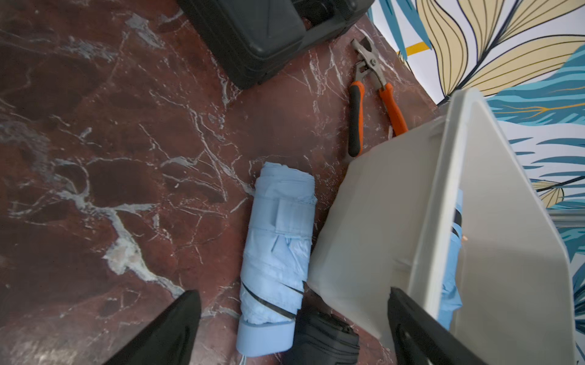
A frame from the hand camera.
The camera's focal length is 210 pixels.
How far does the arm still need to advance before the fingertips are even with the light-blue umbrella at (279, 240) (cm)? 7.8 centimeters
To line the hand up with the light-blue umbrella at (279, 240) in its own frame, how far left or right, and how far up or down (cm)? 1.1 centimeters to the left, then 3.8 centimeters down
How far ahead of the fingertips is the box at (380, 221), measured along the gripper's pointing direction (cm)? 7.3 centimeters
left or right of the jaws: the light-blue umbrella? left
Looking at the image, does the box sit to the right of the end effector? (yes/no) yes
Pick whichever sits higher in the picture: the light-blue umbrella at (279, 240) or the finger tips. the light-blue umbrella at (279, 240)
